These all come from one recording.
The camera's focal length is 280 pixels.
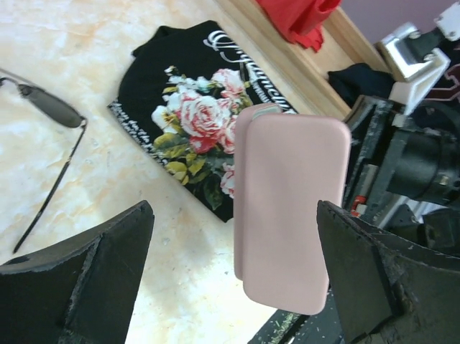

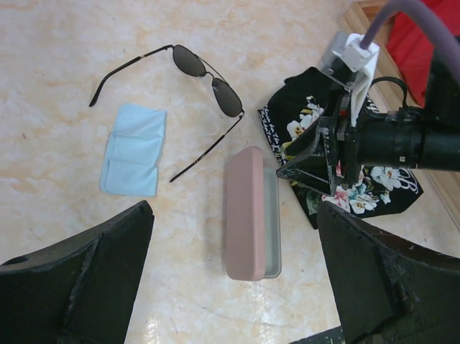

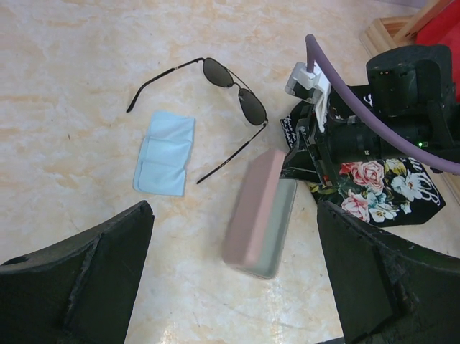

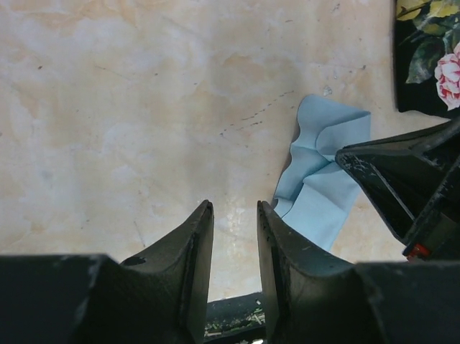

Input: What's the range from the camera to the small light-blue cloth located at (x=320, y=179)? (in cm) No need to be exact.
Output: 23 cm
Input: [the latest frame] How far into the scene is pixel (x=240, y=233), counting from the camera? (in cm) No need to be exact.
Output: 21 cm
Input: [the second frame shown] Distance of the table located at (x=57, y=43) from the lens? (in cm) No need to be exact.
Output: 39 cm
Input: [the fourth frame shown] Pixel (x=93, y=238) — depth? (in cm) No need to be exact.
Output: 18 cm
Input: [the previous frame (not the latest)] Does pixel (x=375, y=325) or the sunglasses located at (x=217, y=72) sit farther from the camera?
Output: the sunglasses located at (x=217, y=72)
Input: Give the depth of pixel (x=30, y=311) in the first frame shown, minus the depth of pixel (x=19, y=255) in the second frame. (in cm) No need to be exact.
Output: -25 cm
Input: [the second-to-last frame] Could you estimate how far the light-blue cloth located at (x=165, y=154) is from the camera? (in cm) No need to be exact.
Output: 40 cm
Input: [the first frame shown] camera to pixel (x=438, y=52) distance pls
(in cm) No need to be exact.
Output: 20 cm
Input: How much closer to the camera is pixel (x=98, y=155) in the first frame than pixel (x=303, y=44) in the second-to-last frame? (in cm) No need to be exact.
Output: 24 cm
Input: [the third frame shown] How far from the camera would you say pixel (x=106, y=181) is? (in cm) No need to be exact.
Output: 38 cm
